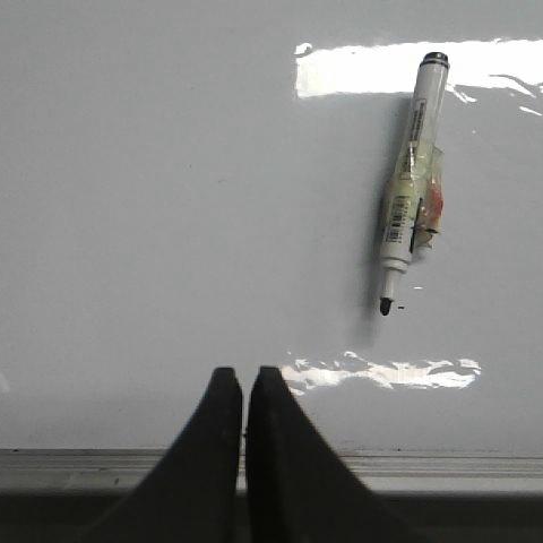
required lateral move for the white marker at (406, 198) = right
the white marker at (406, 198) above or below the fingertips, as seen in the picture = above
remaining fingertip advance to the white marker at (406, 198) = 6 in
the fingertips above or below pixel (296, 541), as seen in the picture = above
